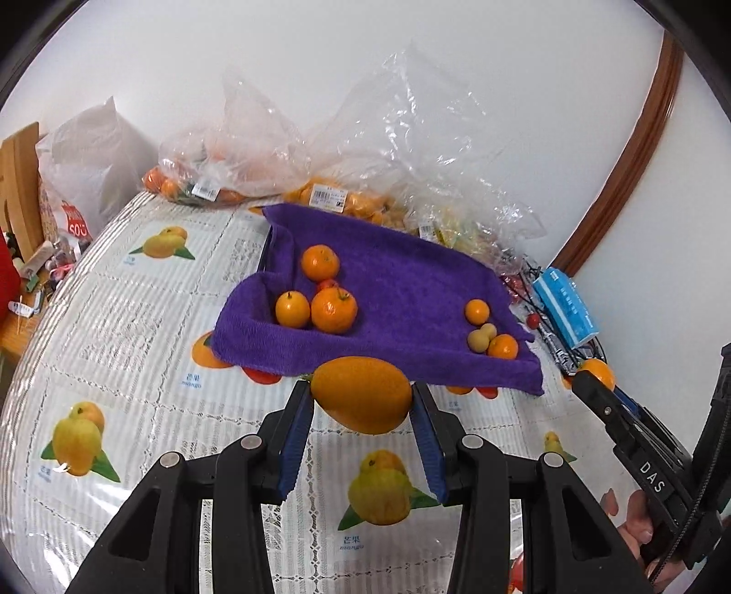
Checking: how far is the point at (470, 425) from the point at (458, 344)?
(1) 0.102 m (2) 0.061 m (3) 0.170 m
1
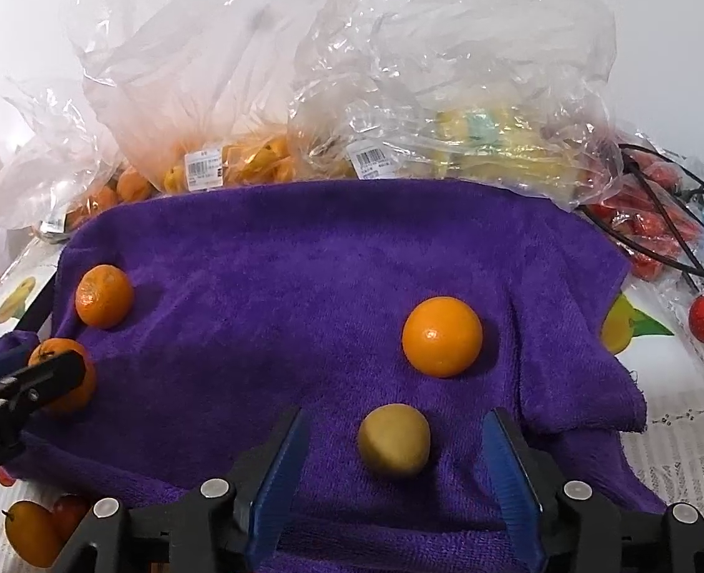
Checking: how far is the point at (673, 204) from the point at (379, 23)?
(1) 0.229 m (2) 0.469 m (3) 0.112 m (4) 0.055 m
1
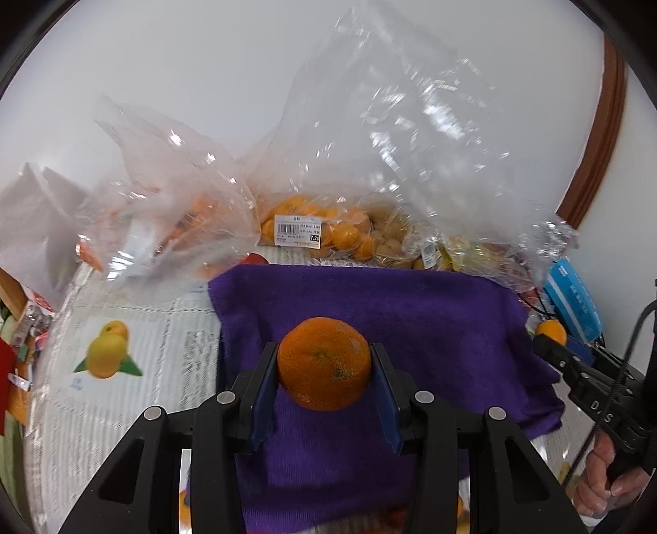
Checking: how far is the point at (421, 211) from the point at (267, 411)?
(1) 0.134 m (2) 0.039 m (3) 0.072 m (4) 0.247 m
4
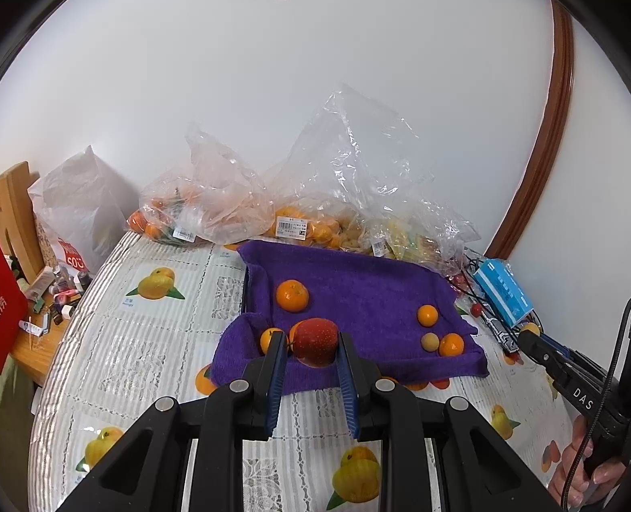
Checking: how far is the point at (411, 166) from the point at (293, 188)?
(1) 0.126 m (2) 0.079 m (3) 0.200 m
3
